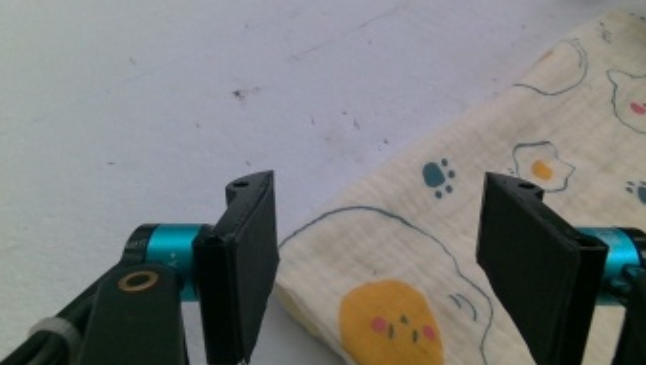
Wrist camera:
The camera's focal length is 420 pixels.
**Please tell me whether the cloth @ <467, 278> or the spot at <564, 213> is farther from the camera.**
The spot at <564, 213>

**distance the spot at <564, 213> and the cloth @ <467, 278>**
Roughly 65 mm

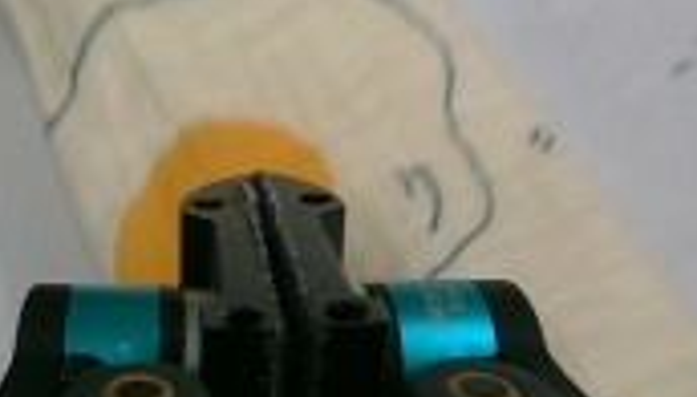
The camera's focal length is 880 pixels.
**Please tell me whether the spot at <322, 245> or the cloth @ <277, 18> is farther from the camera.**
The cloth @ <277, 18>

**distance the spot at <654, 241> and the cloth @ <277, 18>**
Roughly 81 mm

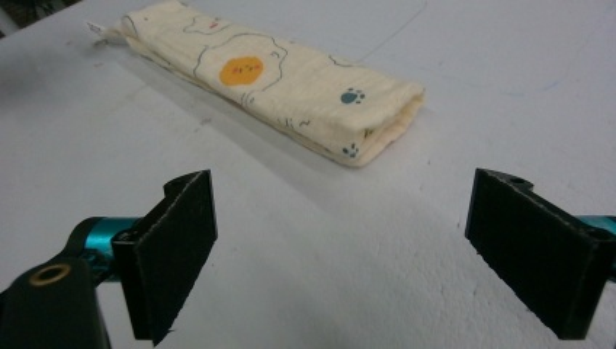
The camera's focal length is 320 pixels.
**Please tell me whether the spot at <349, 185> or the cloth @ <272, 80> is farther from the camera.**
The cloth @ <272, 80>

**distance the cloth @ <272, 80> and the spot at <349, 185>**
Roughly 90 mm

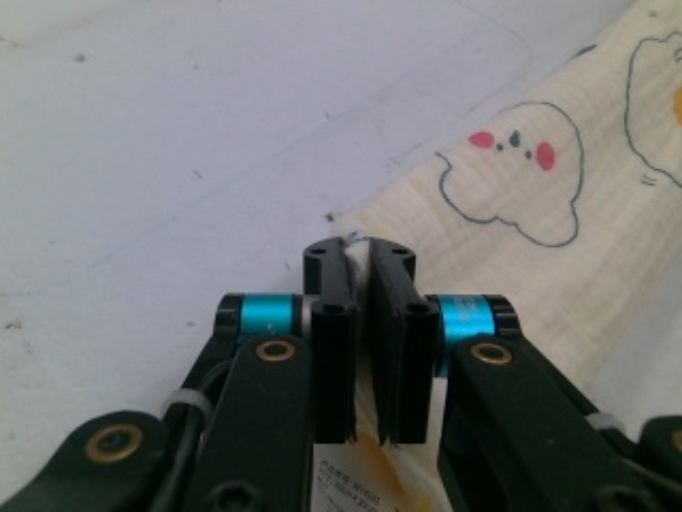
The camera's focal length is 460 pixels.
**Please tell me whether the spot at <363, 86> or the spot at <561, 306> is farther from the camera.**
The spot at <363, 86>

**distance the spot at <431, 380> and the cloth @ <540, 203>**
Roughly 90 mm

